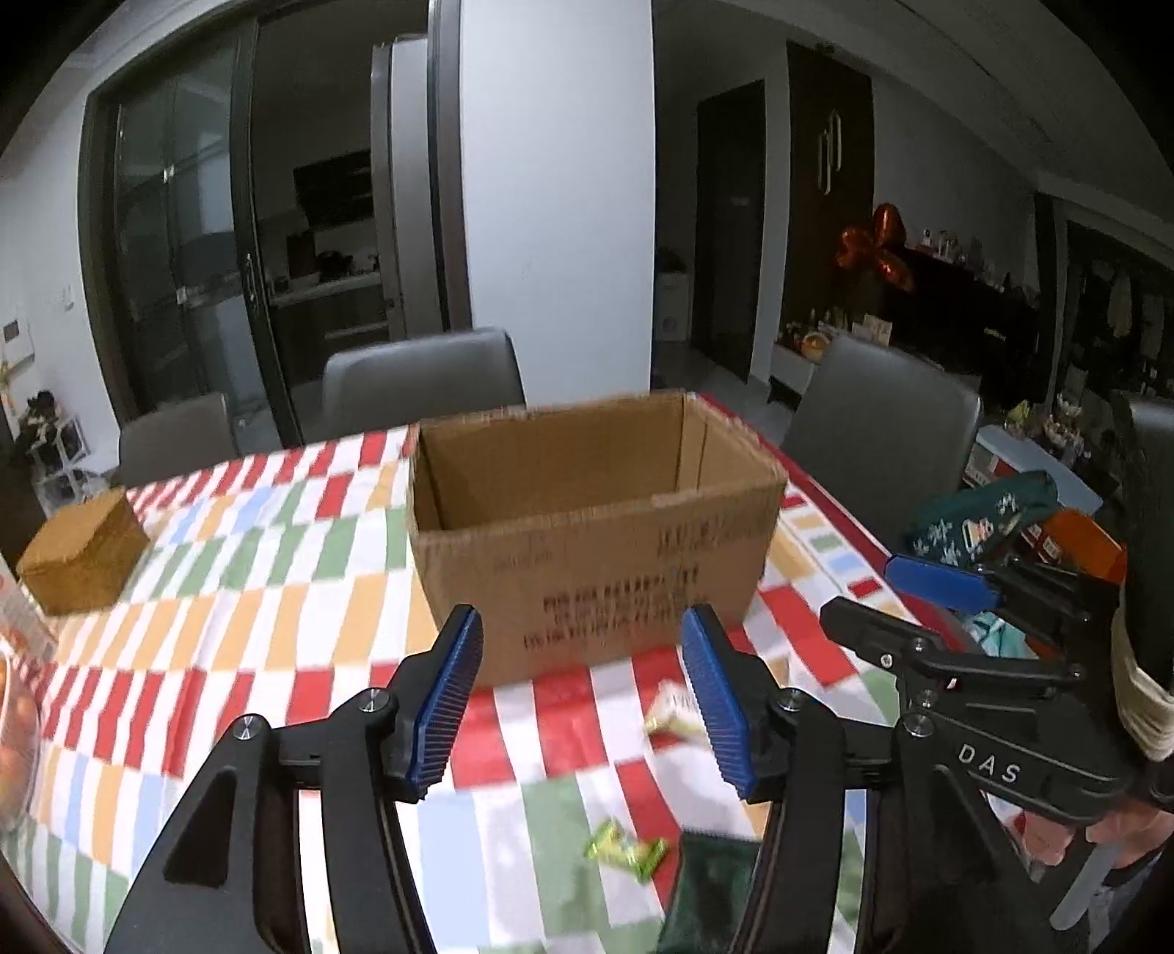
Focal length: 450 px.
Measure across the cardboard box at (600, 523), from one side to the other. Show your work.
Actual size ≈ 20.0 cm
Edges: (583, 404), (620, 657)
Apparent size = √((620 − 583)² + (657 − 404)²) = 256 px
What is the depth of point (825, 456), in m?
0.801
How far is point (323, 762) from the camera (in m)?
0.061
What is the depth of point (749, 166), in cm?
215.3
